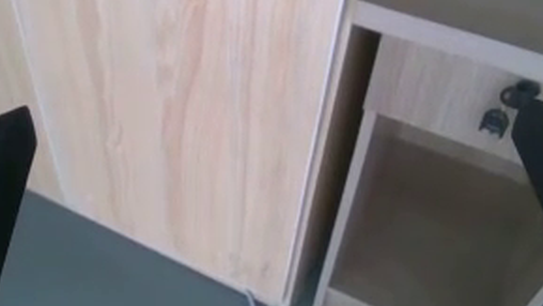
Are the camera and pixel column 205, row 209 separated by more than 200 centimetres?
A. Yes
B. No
B
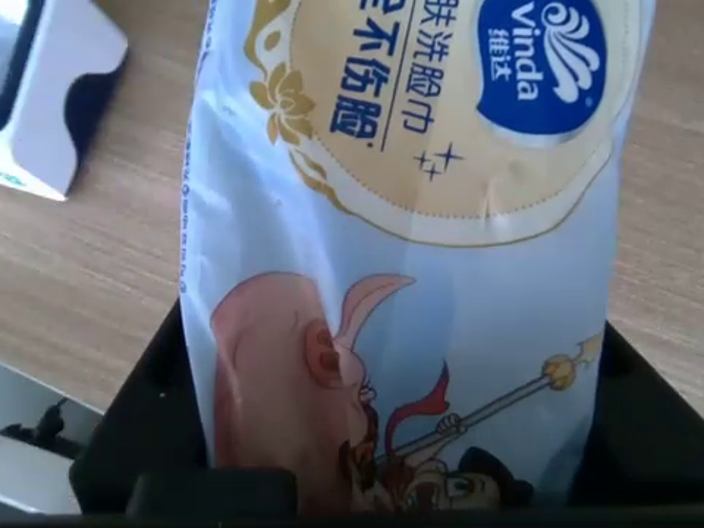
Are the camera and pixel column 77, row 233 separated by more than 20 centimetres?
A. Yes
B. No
A
